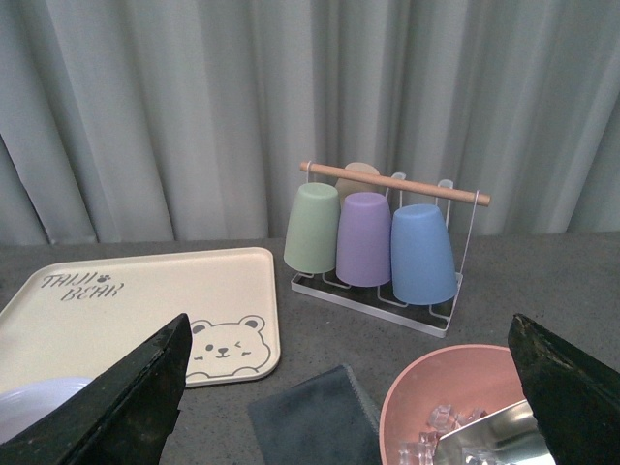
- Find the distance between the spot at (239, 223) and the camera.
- Estimated at 70.6 cm.
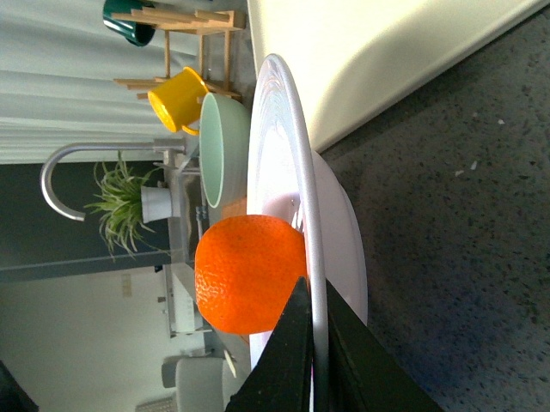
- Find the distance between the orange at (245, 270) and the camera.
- Estimated at 15.8 cm.
